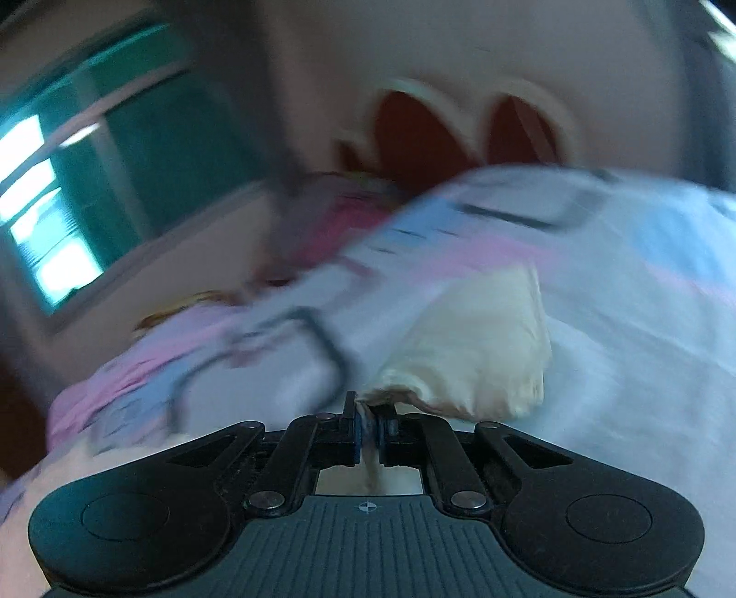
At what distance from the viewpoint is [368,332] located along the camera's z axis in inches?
14.87

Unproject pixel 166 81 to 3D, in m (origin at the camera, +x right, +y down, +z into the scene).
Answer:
(-1.084, -1.255, 1.262)

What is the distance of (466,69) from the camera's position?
0.816 m

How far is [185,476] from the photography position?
5.9 cm

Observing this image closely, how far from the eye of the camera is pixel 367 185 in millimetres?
1311

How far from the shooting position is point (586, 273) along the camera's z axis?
30.0 cm

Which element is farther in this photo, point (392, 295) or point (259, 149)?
point (259, 149)

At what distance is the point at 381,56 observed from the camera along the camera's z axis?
1059mm

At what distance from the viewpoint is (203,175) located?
154.7 cm

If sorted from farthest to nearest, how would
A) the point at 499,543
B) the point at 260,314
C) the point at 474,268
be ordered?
the point at 260,314, the point at 474,268, the point at 499,543

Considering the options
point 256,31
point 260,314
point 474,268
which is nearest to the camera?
point 474,268

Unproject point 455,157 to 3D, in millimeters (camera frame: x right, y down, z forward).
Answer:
(286, -542, 1052)

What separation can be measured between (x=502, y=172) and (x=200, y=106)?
1618mm

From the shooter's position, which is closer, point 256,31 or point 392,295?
point 392,295

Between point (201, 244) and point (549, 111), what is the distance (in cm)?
164.2

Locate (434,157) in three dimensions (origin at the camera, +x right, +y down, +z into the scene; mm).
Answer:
(229, -577, 1135)

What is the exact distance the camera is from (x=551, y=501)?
0.168 ft

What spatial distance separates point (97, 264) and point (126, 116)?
0.808 metres

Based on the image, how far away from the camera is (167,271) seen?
155.9 centimetres

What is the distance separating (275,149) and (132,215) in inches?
33.02

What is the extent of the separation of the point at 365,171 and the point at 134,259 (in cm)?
127.7

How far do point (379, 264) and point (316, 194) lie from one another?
104.4cm

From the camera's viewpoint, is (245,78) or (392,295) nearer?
(392,295)
